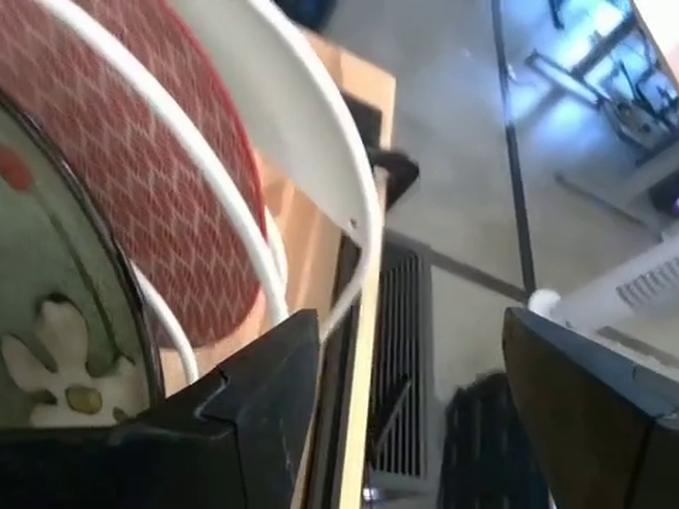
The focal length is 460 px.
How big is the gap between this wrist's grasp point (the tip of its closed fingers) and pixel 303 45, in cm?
10.7

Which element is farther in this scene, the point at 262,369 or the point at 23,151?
the point at 23,151

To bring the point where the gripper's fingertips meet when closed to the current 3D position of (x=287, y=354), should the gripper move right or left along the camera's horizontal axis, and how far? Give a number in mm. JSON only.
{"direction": "left", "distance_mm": 30}

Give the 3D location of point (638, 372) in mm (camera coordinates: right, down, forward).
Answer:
(47, 19, 68)

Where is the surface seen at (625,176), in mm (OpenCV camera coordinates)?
(1895, -520, 2846)

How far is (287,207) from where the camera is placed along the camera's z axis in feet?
1.39

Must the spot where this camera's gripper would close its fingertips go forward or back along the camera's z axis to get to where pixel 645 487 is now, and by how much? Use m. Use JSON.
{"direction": "back", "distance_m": 0.053}

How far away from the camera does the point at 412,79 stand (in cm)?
232.3

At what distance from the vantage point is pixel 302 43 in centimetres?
15.8

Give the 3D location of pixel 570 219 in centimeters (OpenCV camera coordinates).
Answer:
(121.5, -18.2, 229.5)

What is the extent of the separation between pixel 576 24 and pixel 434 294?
3.23 metres

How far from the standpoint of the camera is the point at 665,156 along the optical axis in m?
2.26

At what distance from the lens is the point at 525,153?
2440 millimetres

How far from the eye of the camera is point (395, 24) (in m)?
2.54

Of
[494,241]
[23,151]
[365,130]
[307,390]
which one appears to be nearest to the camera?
[307,390]

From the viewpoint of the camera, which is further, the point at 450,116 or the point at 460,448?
the point at 450,116

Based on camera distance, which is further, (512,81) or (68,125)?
(512,81)

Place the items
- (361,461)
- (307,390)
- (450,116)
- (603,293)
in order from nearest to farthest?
1. (307,390)
2. (361,461)
3. (603,293)
4. (450,116)

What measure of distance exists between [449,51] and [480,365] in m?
1.95

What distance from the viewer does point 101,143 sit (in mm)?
192

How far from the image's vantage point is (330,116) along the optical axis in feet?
0.54

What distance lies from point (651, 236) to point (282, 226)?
9.601 ft

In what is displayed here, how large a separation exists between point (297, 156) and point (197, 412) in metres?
0.14

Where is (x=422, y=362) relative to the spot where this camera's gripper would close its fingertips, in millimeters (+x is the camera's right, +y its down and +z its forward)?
(110, 152, 605)

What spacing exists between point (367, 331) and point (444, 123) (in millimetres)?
2065

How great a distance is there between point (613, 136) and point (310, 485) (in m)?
3.56

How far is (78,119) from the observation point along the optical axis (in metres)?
0.19
